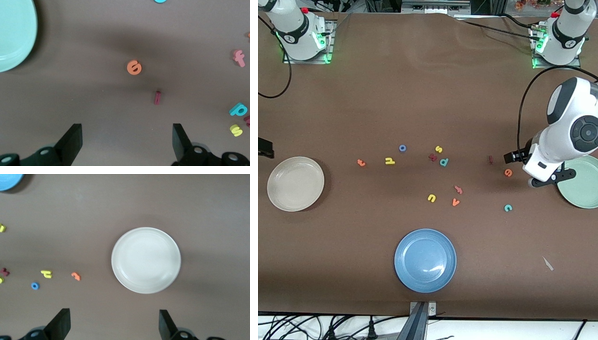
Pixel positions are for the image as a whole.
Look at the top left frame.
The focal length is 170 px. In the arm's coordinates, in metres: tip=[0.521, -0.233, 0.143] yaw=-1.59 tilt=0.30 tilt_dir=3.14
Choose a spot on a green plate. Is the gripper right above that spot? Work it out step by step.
Green plate: pixel (15, 25)
Where the gripper would land: (131, 71)
Offset right in the image ≈ -0.186 m
Offset up in the image ≈ 0.083 m
Image right, in the arm's axes = (cos(yaw), sin(yaw)) = (cos(-1.59), sin(-1.59)) = (-0.019, -1.000)
Image up, in the arm's axes = (-sin(yaw), cos(yaw)) = (1.000, -0.019)
Move = offset right × image right + offset up × image up = -0.186 × (-0.019, -1.000) + 0.083 × (1.000, -0.019) = (0.087, 0.184) m
Goal = tip + move = (0.521, -0.233) + (0.087, 0.184) = (0.608, -0.049) m
Distance to move = √(0.087² + 0.184²) = 0.204 m
Lined up (within 0.02 m)? 0.204 ≥ 0.02, so no
